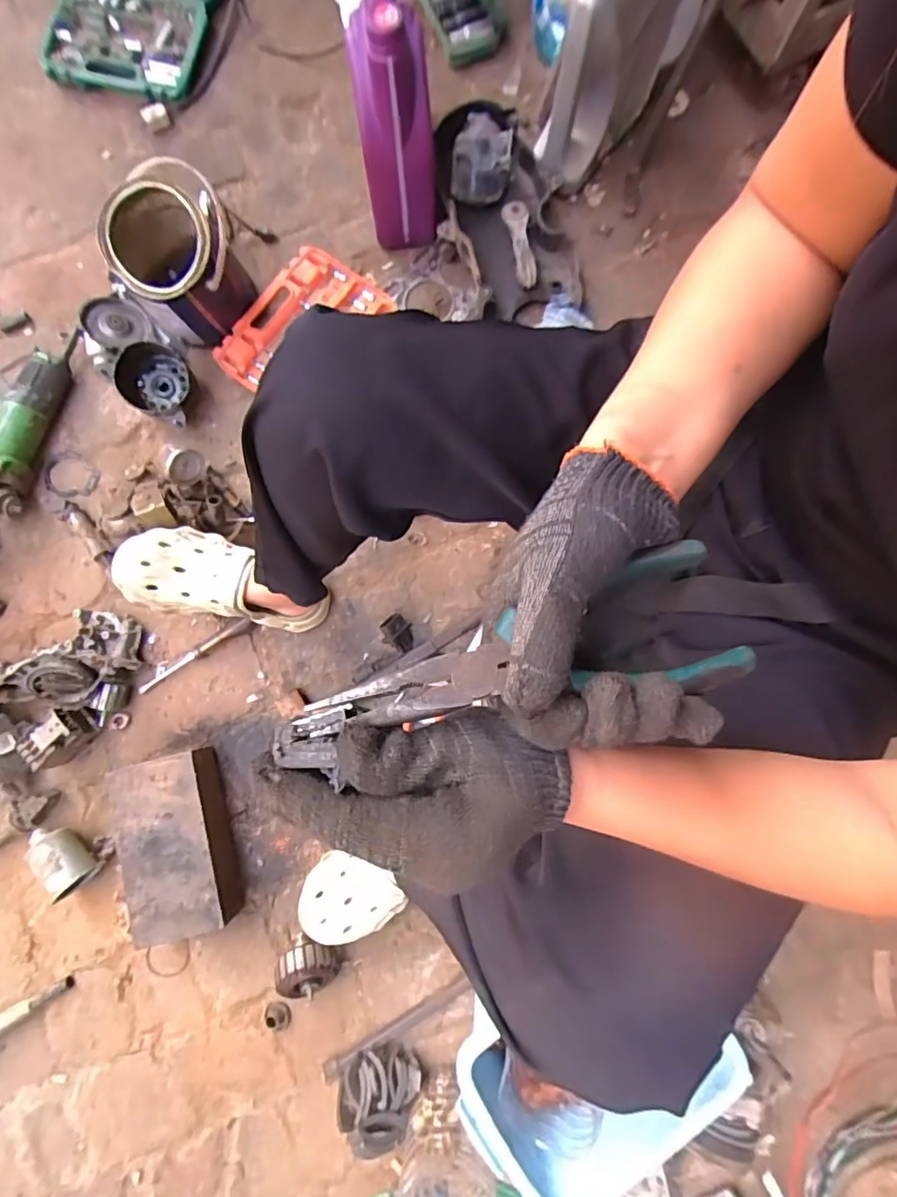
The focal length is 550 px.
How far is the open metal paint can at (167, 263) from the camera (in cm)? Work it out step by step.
Opposite edges: (116, 188), (244, 314)
Physical span ≈ 24.0 cm
Apparent span = √((244 − 116)² + (314 − 188)²) = 180 px
Distance = focal length × physical span ÷ apparent span = 550 × 24.0 ÷ 180 = 73.3 cm
